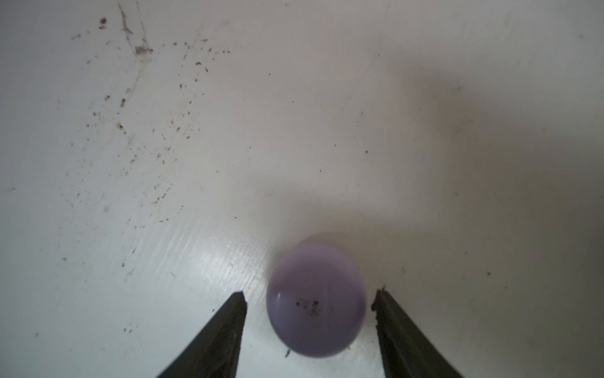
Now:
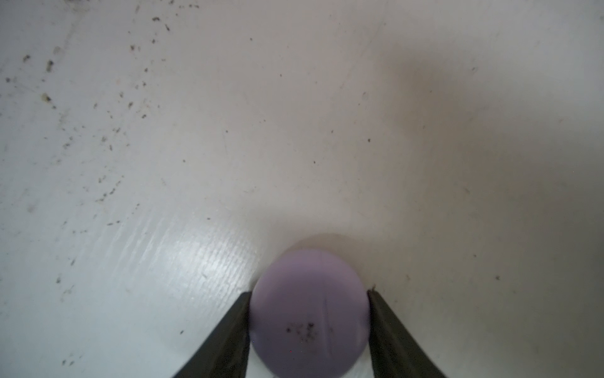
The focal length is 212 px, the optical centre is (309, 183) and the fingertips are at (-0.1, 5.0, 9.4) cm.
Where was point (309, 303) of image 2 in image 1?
[315, 284]
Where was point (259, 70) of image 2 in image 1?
[276, 97]
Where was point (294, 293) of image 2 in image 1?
[302, 275]
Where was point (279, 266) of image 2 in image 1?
[291, 256]
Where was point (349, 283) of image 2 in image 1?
[348, 270]
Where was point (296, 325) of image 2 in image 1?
[304, 301]
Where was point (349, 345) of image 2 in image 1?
[347, 325]
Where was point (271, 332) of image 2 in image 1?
[283, 305]
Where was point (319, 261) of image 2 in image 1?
[323, 251]
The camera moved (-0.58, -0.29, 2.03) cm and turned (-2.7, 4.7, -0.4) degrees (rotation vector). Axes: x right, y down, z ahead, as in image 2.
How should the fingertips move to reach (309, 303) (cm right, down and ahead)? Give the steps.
In image 1: (315, 284)
Lens distortion: small
With the camera's turn undone = (315, 284) rotated by (2.7, -4.7, 0.4) degrees = (297, 272)
Disparity in y = 272 - 303 = -31 px
Pixels from centre = 272 - 183 = 89 px
Depth = (focal length * move down - pixels from centre * move ahead) / disparity = (212 * (-0.29) - 89 * 2.03) / (-31) = (-61.48 - 180.67) / (-31) = -242.15 / (-31) = 7.8 cm
Right of the camera ≈ 0.0 cm
Down from the camera ≈ 4.1 cm
From the fingertips = (right, down, depth) - fingertips = (0.0, 4.1, 7.8) - (-0.1, 5.0, 9.4) = (0.1, -0.9, -1.6) cm
If I closed now, would that point be between the fingertips? maybe
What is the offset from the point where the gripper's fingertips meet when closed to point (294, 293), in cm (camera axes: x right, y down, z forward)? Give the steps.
In image 1: (302, 275)
Lens distortion: small
With the camera's turn undone = (302, 275) rotated by (2.7, -4.7, 0.4) degrees = (284, 264)
Disparity in y = 264 - 293 = -29 px
Pixels from centre = 264 - 183 = 81 px
Depth = (focal length * move down - pixels from centre * move ahead) / disparity = (212 * (-0.29) - 81 * 2.03) / (-29) = (-61.48 - 164.43) / (-29) = -225.91 / (-29) = 7.8 cm
Right of the camera ≈ -0.6 cm
Down from the camera ≈ 3.8 cm
From the fingertips = (right, down, depth) - fingertips = (-0.6, 3.8, 7.8) - (-0.1, 5.0, 9.4) = (-0.5, -1.2, -1.6) cm
If I closed now, would that point be between the fingertips? no
